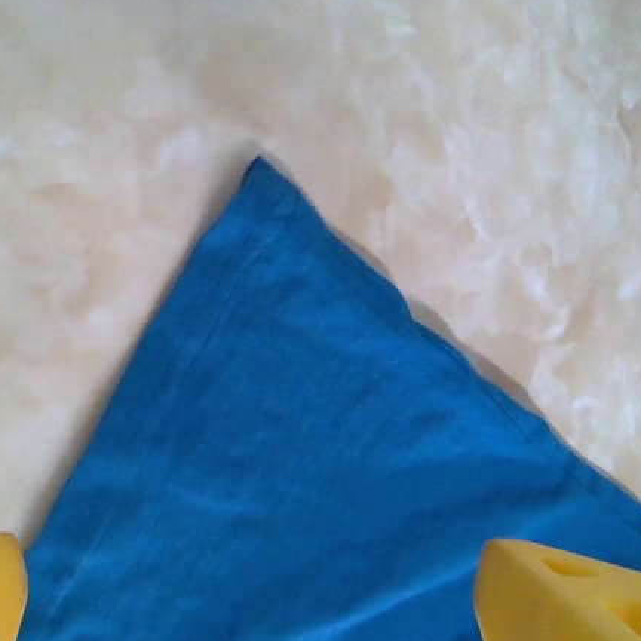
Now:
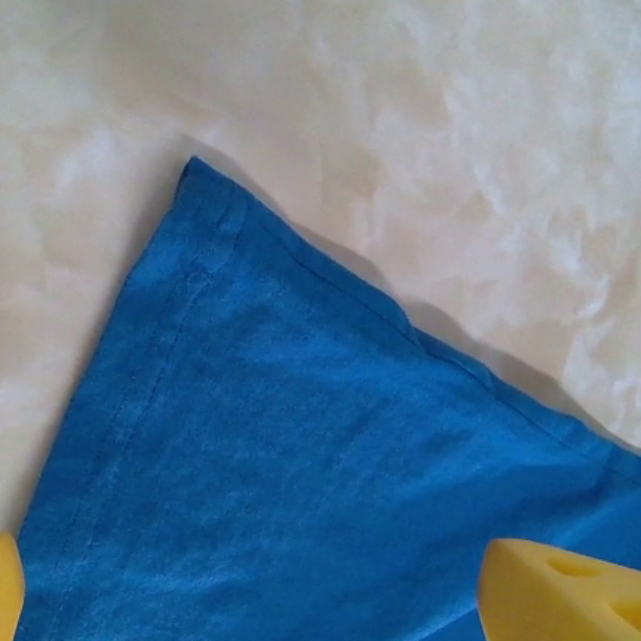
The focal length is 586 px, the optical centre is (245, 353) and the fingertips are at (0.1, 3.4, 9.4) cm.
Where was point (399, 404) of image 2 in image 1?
[398, 378]
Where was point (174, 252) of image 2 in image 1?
[237, 225]
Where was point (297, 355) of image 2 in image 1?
[322, 322]
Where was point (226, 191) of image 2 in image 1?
[280, 184]
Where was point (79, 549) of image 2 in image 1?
[137, 455]
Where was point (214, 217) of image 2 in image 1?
[270, 202]
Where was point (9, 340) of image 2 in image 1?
[107, 274]
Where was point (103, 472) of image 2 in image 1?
[164, 393]
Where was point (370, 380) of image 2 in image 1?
[376, 353]
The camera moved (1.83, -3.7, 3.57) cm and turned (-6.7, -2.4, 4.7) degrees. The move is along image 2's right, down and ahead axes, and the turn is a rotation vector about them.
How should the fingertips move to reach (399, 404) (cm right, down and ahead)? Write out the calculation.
In image 1: (398, 378)
Lens distortion: small
With the camera's turn undone = (398, 378) rotated by (6.7, 2.4, -4.7) degrees = (424, 295)
Disparity in y = 295 - 404 = -109 px
Pixels from centre = 295 - 353 = -58 px
Depth = (focal length * move down - pixels from centre * move ahead) / disparity = (586 * (-3.7) - (-58) * 3.57) / (-109) = (-2168.2 - (-207.06)) / (-109) = -1961.14 / (-109) = 18.0 cm
Right of the camera = (x - centre x) * depth / focal length = (399 - 245) * 18.0 / 586 = 4.7 cm
Down from the camera = (y - centre y) * depth / focal length = (404 - 353) * 18.0 / 586 = 1.6 cm
From the fingertips = (right, down, depth) - fingertips = (4.7, 1.6, 18.0) - (0.1, 3.4, 9.4) = (4.6, -1.8, 8.6) cm
Between the fingers? no
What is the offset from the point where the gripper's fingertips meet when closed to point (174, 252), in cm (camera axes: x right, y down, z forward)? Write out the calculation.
In image 1: (237, 225)
Lens distortion: small
With the camera's turn undone = (237, 225) rotated by (6.7, 2.4, -4.7) degrees = (248, 151)
Disparity in y = 151 - 252 = -101 px
Pixels from centre = 151 - 353 = -202 px
Depth = (focal length * move down - pixels from centre * move ahead) / disparity = (586 * (-3.7) - (-202) * 3.57) / (-101) = (-2168.2 - (-721.14)) / (-101) = -1447.06 / (-101) = 14.3 cm
Right of the camera = (x - centre x) * depth / focal length = (174 - 245) * 14.3 / 586 = -1.7 cm
Down from the camera = (y - centre y) * depth / focal length = (252 - 353) * 14.3 / 586 = -2.5 cm
From the fingertips = (right, down, depth) - fingertips = (-1.7, -2.5, 14.3) - (0.1, 3.4, 9.4) = (-1.8, -5.9, 4.9) cm
Between the fingers? no
